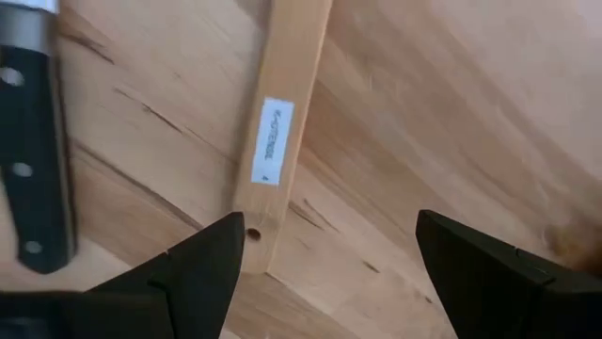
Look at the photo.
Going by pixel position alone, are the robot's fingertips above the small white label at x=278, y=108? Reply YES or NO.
NO
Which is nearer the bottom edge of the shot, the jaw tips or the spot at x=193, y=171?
the jaw tips
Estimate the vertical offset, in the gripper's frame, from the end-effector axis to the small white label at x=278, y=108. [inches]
1.3 in up
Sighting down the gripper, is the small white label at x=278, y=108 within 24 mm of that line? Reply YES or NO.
NO
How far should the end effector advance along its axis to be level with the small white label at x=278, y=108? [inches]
1.3 in
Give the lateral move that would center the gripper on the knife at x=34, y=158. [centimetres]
12.4 cm left
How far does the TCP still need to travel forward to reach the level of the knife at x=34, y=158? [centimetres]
2.3 cm
